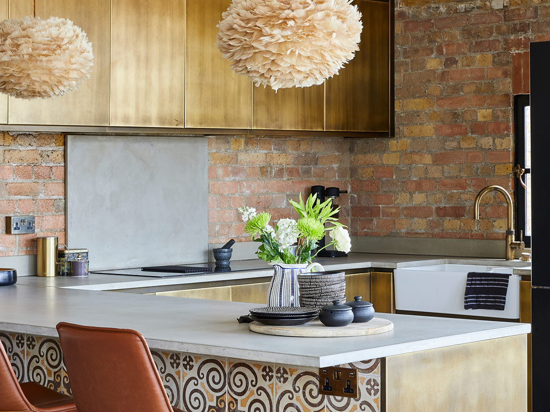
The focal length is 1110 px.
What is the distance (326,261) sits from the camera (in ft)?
22.3

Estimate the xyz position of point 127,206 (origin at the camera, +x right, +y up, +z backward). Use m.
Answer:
(-0.87, 0.00, -6.46)

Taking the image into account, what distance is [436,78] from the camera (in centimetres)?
723

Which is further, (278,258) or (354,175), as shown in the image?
(354,175)

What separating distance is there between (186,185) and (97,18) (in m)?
1.39

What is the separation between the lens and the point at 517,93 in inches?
269

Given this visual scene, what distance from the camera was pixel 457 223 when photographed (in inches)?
282

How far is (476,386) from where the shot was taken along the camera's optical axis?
363cm

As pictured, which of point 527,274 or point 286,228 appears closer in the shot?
point 286,228

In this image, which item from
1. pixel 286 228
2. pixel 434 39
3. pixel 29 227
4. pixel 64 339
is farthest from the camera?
pixel 434 39

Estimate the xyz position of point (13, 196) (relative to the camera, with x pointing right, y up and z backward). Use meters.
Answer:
(-1.40, 0.05, -5.89)

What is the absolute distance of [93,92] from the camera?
5787 millimetres

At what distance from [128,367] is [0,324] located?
1.03 m

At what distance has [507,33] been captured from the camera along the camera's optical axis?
22.5ft

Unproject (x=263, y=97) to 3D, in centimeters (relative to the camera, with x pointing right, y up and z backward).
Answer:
(-7, 66, -671)

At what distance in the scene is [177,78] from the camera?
6211 mm

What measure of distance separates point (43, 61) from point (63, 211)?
2006 mm

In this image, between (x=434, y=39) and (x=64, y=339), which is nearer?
(x=64, y=339)

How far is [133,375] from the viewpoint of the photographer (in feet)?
10.0

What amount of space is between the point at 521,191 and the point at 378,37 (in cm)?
140

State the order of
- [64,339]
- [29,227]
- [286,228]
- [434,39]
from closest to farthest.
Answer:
[64,339], [286,228], [29,227], [434,39]

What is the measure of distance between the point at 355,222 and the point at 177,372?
3962 mm

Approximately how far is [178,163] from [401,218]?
1.65 metres
